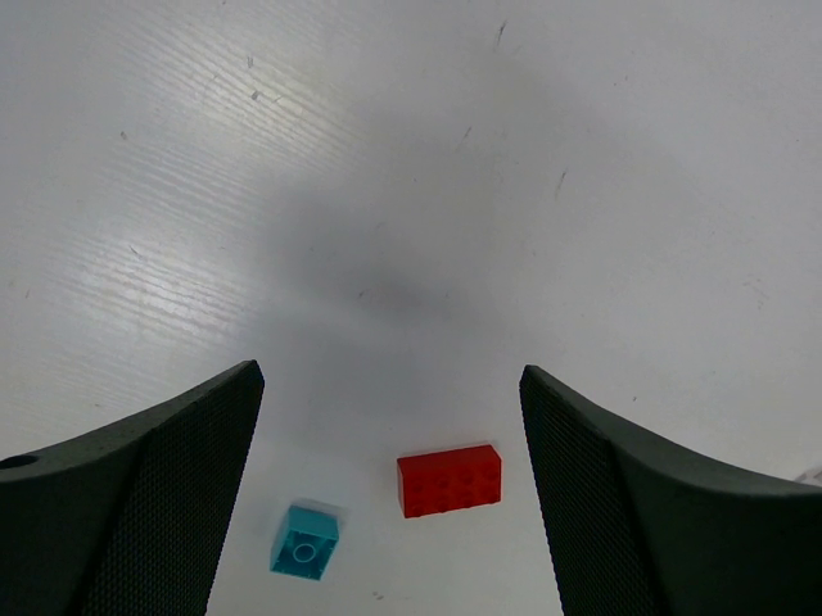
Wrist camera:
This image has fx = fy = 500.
### If this photo were flipped vertically, top to bottom, would the teal brick at <306, 540> be on the right or left side of the red brick at <448, 480>?
left

### If this image were rotated a full 360 degrees, on which side of the red brick at <448, 480> would the teal brick at <306, 540> be, left or right?
left

